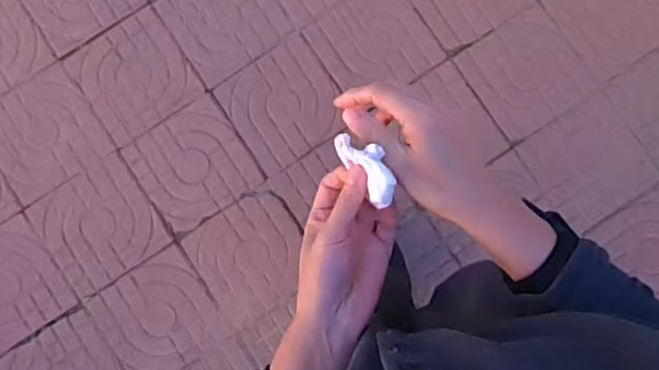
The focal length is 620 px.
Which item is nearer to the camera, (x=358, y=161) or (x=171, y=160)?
(x=358, y=161)

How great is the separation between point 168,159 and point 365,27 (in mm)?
559

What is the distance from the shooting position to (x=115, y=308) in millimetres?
1473

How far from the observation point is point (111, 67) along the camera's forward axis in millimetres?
1519

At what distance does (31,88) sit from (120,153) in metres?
0.275

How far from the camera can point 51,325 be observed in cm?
147.7

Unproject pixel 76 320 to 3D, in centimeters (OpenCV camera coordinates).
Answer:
(-57.6, 30.9, 147.5)

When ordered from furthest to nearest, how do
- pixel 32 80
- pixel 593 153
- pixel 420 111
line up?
1. pixel 32 80
2. pixel 593 153
3. pixel 420 111

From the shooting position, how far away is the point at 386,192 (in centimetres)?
42.9

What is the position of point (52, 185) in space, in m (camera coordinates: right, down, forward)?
(-0.648, 0.000, 1.510)

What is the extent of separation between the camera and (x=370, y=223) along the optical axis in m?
0.486

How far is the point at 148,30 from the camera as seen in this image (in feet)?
4.979

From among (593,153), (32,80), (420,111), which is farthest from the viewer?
(32,80)

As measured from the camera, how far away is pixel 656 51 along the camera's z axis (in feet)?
4.561

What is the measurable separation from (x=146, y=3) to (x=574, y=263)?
1.363 m

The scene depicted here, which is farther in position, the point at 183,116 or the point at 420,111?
the point at 183,116

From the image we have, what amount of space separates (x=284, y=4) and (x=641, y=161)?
903 millimetres

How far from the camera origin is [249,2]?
1499 mm

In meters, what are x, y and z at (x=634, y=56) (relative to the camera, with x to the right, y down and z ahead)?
(0.703, -0.296, 1.396)

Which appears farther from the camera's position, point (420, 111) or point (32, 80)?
point (32, 80)

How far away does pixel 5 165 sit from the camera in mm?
1522

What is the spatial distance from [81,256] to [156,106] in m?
0.388

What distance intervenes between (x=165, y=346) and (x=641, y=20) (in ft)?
4.365
